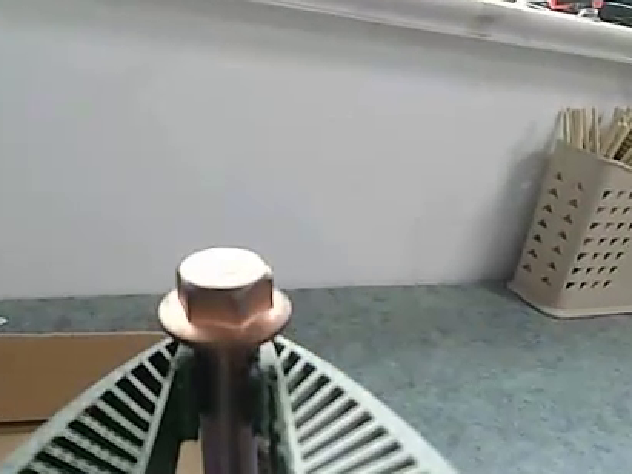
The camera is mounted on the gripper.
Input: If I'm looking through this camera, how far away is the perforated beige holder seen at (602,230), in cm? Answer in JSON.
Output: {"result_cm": 68.6}
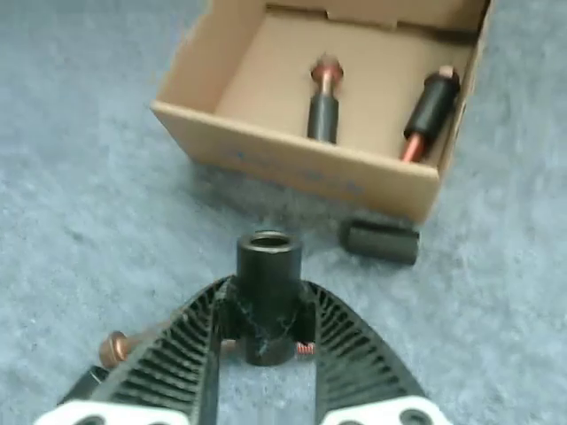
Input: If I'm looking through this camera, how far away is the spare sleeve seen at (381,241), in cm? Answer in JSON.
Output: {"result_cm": 20.1}
